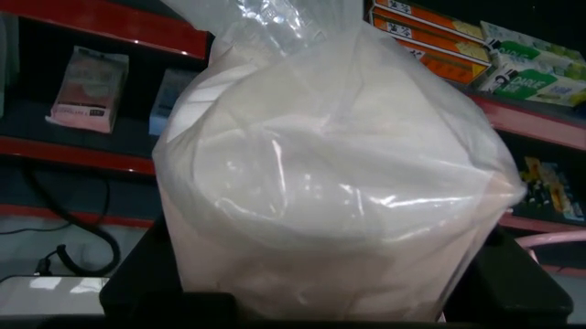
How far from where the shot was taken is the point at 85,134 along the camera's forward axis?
0.67 m

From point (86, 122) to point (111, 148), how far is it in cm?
7.3

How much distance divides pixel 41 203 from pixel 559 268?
1.94m

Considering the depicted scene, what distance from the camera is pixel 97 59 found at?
709 millimetres

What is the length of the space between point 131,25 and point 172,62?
0.44 meters

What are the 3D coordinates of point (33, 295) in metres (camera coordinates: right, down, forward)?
(-0.676, 0.344, 0.791)

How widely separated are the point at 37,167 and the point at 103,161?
0.43 metres

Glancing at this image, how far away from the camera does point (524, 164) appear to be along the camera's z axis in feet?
3.22

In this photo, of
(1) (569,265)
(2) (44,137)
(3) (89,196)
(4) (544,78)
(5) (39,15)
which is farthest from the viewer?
(1) (569,265)

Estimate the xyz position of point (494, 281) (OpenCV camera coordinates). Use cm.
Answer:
(5.0, 2.8, 7.2)

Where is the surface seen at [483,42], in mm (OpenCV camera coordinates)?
(281, -179, 430)

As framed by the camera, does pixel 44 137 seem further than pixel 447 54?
Yes

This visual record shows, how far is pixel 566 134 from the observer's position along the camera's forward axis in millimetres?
499

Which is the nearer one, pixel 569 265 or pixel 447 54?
pixel 447 54

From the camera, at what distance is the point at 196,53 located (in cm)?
37.2

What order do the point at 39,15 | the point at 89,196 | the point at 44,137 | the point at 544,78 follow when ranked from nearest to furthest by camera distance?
the point at 39,15
the point at 544,78
the point at 44,137
the point at 89,196

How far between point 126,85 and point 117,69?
3.9cm

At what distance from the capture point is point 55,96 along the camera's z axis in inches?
26.64

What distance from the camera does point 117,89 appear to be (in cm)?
69.6

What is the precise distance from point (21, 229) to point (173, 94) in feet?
2.27

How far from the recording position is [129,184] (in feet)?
3.29

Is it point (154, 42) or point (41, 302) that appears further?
point (41, 302)

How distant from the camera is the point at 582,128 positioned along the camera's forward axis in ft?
1.61
